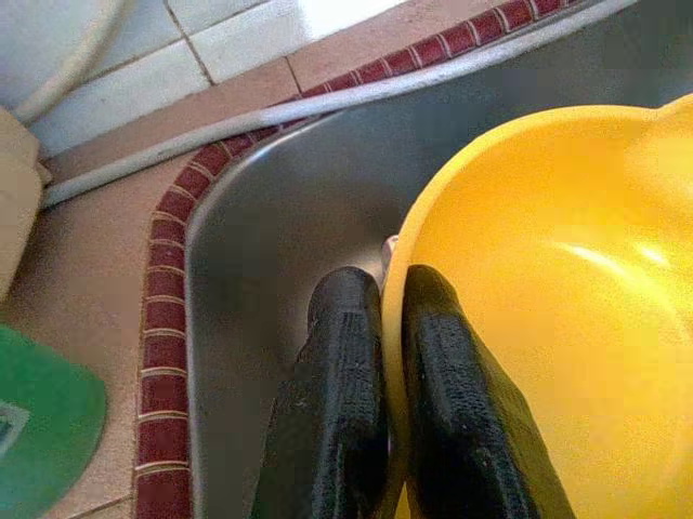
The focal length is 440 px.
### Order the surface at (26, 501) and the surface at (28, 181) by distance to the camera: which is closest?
the surface at (26, 501)

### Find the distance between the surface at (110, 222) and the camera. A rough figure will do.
about 25 cm

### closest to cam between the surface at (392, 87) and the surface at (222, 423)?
the surface at (222, 423)

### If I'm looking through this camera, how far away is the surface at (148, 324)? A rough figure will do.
about 19 cm

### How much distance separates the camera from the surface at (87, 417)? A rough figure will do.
about 16 cm

